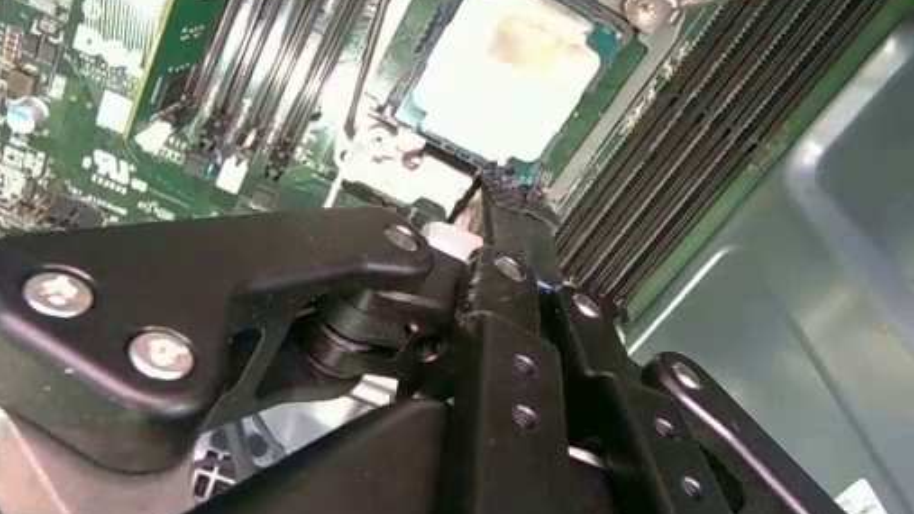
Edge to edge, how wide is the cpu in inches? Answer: 1.7
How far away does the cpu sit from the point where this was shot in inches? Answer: 7.9
